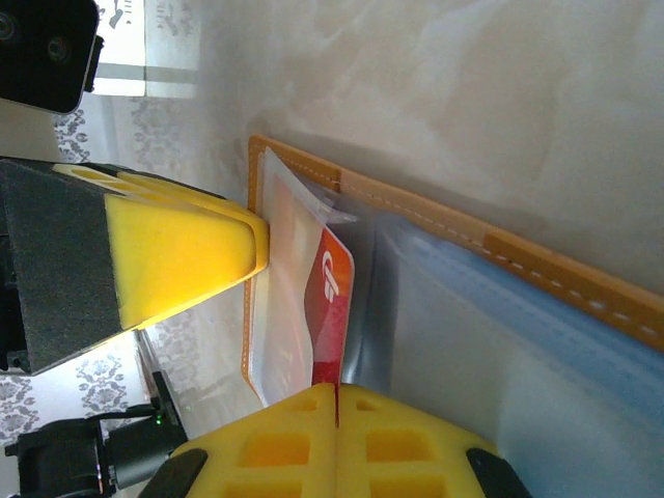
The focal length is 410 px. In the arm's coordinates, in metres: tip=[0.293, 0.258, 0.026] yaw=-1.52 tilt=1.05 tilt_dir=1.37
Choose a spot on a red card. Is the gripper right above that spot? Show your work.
Red card: pixel (330, 301)
Going straight down, the gripper lands at: (382, 390)
Error right in the image ≈ -0.007 m
Error up in the image ≈ 0.022 m
Image right, in the arm's axes = (cos(yaw), sin(yaw)) = (cos(-1.52), sin(-1.52)) = (0.051, -0.999)
Image up, in the arm's axes = (-sin(yaw), cos(yaw)) = (0.999, 0.051)
Move = error right * image right + error up * image up = -0.007 * (0.051, -0.999) + 0.022 * (0.999, 0.051) = (0.022, 0.008) m
New position = tip + move = (0.293, 0.258) + (0.022, 0.008) = (0.315, 0.266) m
Length of the move = sqrt(0.022^2 + 0.008^2) = 0.023 m
Lined up (within 0.02 m)? 0.023 >= 0.02, so no
